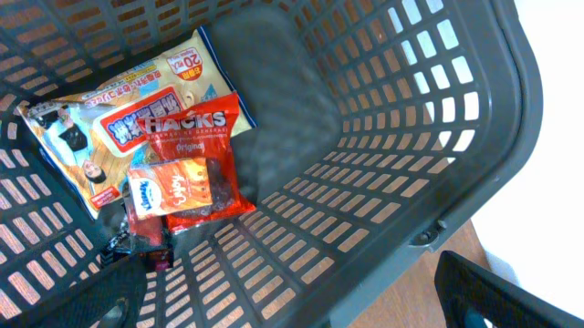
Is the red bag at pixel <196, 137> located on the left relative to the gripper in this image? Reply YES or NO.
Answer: YES
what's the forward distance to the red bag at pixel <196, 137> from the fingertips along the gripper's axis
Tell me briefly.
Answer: Around 24.3 cm to go.
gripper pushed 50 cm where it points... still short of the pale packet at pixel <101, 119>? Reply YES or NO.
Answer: NO
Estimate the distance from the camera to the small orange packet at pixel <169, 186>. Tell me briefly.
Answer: Somewhere near 29.1 cm.
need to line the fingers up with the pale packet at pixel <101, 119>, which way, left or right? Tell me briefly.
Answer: Left, that's it.
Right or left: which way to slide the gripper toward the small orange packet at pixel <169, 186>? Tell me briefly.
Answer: Easy: left.
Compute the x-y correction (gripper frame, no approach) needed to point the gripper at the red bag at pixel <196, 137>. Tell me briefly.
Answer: Shift 10.9 cm to the left and 4.7 cm down.
